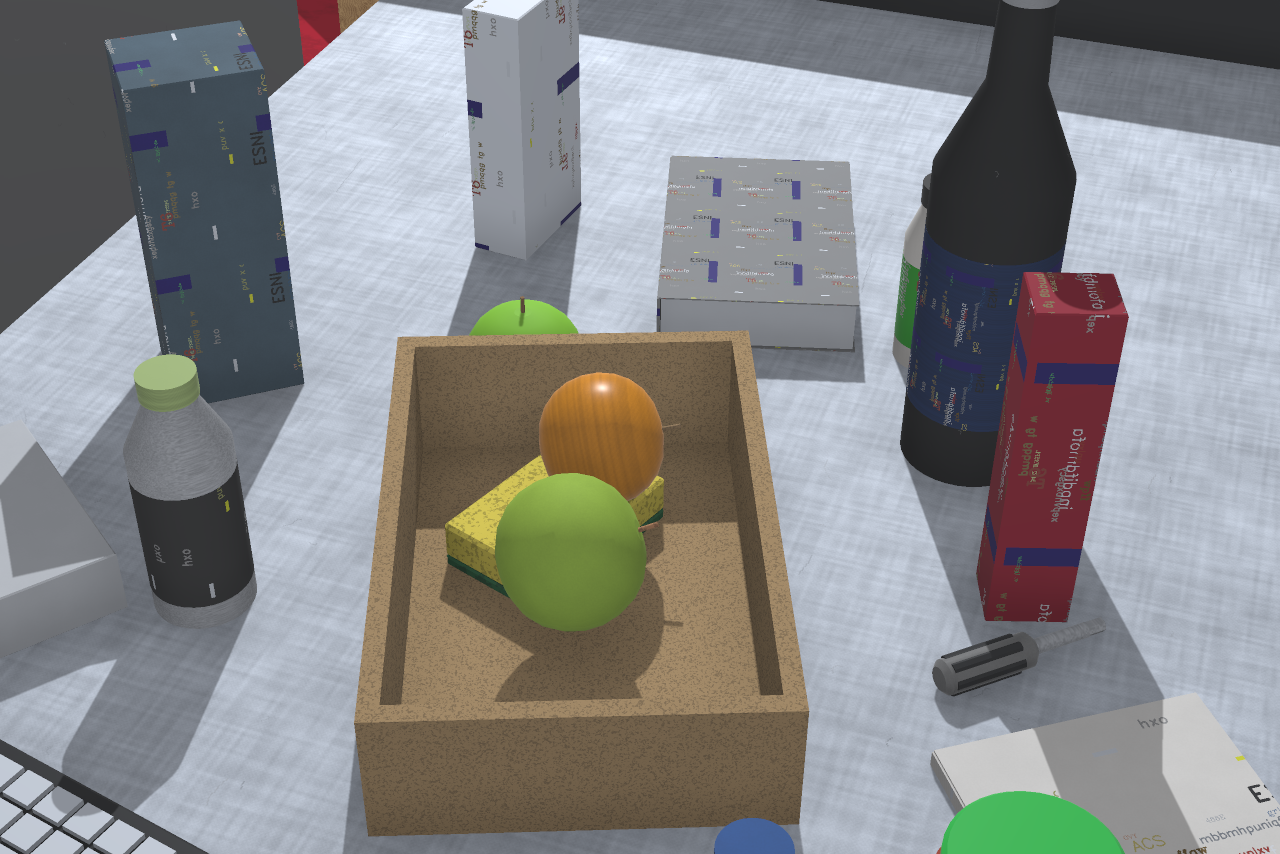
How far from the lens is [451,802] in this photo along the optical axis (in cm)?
83.1

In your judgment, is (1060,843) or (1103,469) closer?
(1060,843)

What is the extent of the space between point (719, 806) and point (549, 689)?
0.390 ft

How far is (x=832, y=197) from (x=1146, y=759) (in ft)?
1.643

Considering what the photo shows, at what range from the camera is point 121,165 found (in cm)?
156.7

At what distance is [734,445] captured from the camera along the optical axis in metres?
1.033

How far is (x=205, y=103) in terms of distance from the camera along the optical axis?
998mm

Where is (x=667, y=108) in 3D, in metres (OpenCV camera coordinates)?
(0.021, -0.249, 1.425)

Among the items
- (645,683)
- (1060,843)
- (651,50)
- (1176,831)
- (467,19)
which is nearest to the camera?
(1060,843)

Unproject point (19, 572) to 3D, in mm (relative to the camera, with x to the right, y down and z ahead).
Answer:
(-316, 74, 930)

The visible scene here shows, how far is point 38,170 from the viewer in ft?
4.781

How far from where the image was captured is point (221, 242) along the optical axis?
3.447 feet

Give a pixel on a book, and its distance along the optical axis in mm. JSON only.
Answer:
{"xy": [760, 252], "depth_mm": 1187}

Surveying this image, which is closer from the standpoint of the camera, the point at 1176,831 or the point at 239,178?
the point at 1176,831

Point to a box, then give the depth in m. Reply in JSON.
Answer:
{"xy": [1049, 443], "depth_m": 0.889}

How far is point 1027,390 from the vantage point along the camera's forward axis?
2.856 ft

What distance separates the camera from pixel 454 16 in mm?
1558

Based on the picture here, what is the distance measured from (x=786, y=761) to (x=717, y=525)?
217mm

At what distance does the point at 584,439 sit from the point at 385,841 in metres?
0.228
